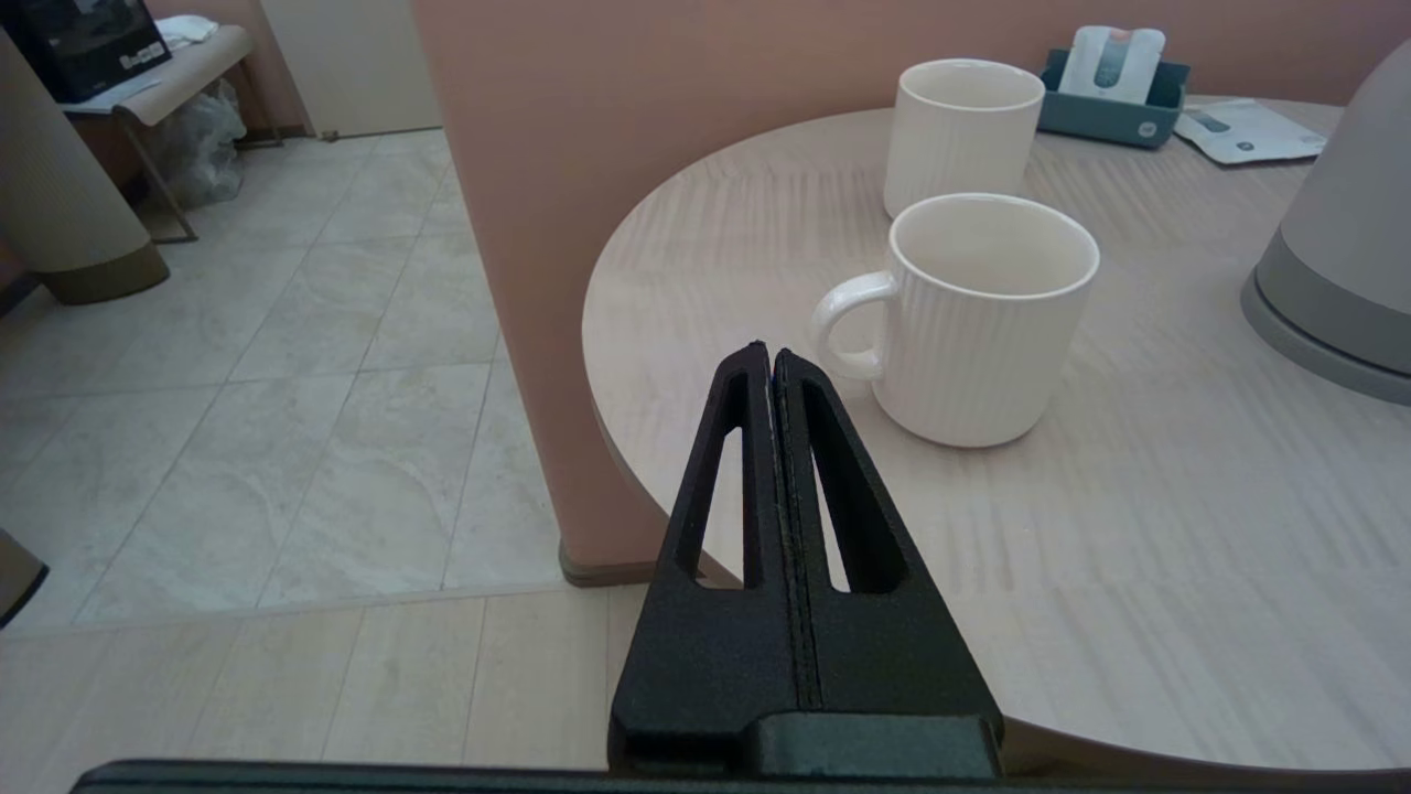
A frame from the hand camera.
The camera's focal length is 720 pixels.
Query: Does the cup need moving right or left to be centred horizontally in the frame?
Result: left
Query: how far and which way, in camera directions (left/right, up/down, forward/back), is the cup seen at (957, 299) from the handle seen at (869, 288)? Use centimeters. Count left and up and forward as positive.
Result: [-3.0, -0.9, -2.8]
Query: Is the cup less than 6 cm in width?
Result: no
